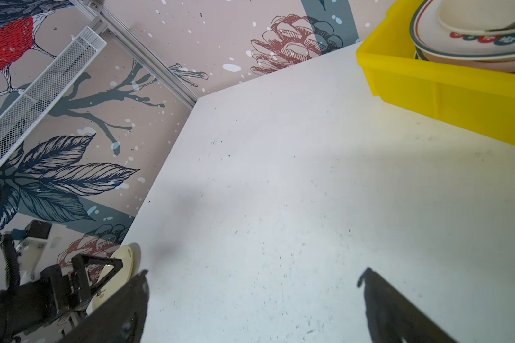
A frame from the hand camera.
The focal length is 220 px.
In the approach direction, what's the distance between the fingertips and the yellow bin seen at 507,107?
13.9 cm
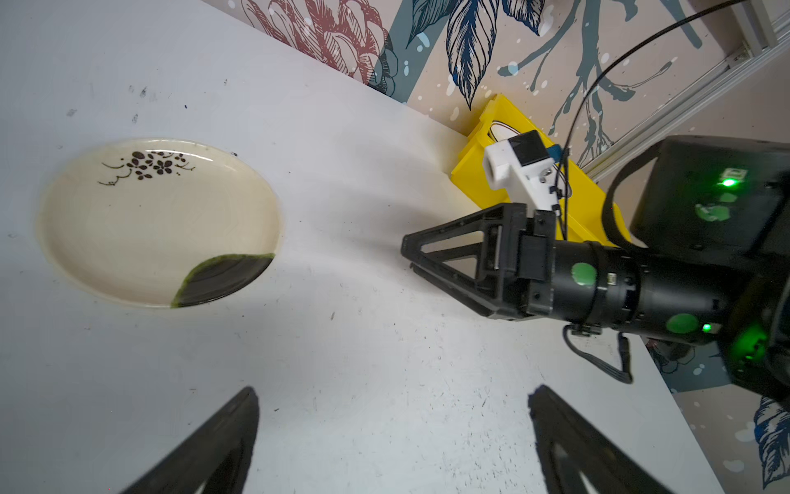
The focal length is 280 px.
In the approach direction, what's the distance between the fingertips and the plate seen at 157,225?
14.5 cm
